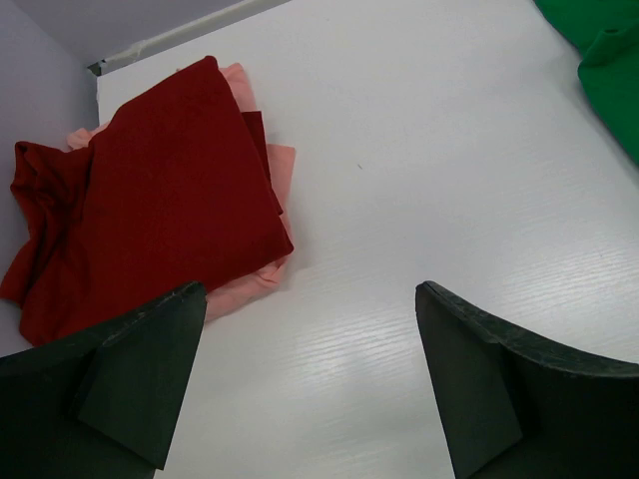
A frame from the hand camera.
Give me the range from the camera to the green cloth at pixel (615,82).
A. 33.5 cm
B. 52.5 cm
A
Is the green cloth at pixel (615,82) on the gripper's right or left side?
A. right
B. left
A
